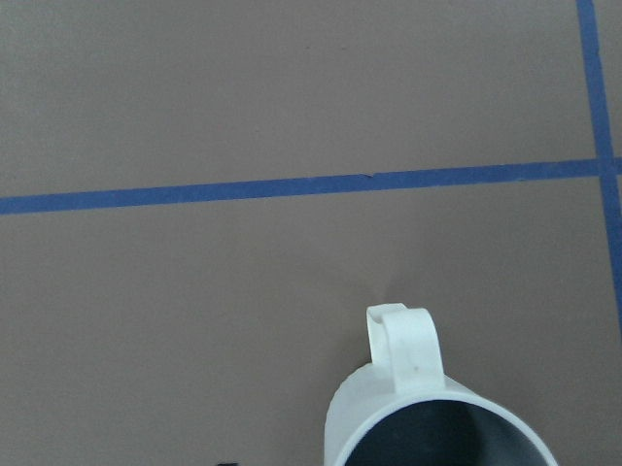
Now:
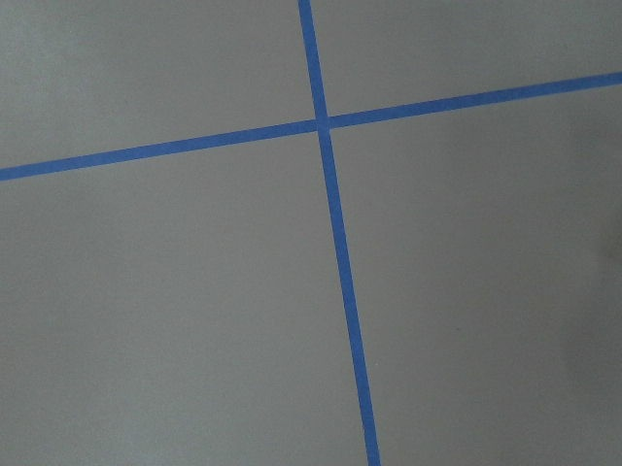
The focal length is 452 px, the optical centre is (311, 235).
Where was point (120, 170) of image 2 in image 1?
out of view
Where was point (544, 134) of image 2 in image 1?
[216, 255]
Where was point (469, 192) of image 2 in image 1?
[99, 330]
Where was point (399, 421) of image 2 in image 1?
out of view
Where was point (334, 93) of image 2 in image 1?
out of view
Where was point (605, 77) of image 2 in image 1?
[313, 181]
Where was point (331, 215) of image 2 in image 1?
out of view
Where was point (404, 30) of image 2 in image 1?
[43, 93]
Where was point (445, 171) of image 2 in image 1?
[68, 295]
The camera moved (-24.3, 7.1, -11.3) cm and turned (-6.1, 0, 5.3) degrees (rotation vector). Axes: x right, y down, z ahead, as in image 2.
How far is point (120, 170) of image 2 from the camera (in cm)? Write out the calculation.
In image 1: out of view, so can't triangulate
Depth by eye ≈ 37.5 cm
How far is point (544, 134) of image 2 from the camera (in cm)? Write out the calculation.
In image 1: (216, 255)
Lens distortion: small
With the camera's turn undone = (216, 255) rotated by (6.1, 0, -5.3) degrees = (216, 216)
Shift in x = 216 - 544 = -328 px
Pixels from centre = 216 - 311 = -95 px
Depth = (focal length * move right - pixels from centre * move ahead) / shift = (452 * (-24.3) - (-95) * (-11.3)) / (-328) = (-10983.6 - 1073.5) / (-328) = -12057.1 / (-328) = 36.8 cm
